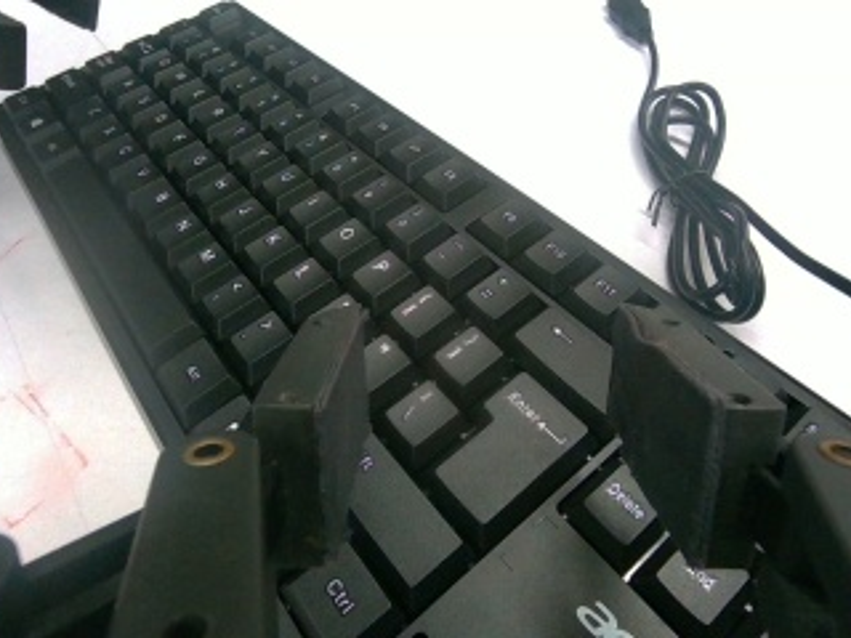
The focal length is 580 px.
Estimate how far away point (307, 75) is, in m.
0.236
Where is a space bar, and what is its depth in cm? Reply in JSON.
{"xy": [155, 315], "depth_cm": 16.8}
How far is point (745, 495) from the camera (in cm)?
7.2
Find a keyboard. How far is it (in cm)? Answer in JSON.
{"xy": [253, 200], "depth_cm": 19.1}
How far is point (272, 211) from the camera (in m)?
0.194
